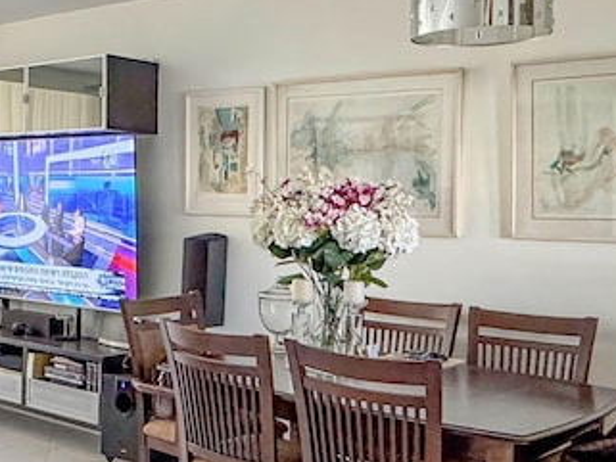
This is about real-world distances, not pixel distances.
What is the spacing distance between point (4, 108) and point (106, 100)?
881 millimetres

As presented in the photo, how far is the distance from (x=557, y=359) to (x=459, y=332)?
0.54 m

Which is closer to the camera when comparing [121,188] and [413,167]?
[413,167]

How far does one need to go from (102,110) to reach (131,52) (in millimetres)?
541

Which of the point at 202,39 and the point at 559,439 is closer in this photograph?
the point at 559,439

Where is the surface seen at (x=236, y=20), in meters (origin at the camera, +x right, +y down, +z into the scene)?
(-0.36, -1.07, 4.47)

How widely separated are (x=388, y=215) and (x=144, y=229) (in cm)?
230

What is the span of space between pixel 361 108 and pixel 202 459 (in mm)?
1804

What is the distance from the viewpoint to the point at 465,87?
378cm

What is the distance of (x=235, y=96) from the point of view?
14.7ft

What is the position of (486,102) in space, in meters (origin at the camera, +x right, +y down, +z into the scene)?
(0.73, -0.53, 3.74)

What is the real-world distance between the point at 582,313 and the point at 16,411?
123 inches

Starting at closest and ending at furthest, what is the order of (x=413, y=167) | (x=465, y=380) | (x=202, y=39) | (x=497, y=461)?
(x=497, y=461), (x=465, y=380), (x=413, y=167), (x=202, y=39)

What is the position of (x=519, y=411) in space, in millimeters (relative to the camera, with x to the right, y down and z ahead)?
(588, 506, 2597)

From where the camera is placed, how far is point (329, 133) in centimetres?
414

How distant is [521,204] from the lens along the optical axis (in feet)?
12.0

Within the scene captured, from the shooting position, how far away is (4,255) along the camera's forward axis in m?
5.22

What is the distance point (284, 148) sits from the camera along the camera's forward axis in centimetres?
429

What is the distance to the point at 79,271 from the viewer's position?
15.8 ft

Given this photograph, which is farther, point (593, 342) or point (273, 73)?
point (273, 73)

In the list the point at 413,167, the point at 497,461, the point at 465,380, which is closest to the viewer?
the point at 497,461

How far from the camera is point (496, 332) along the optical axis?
3.75m

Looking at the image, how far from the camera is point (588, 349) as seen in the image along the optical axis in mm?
3271
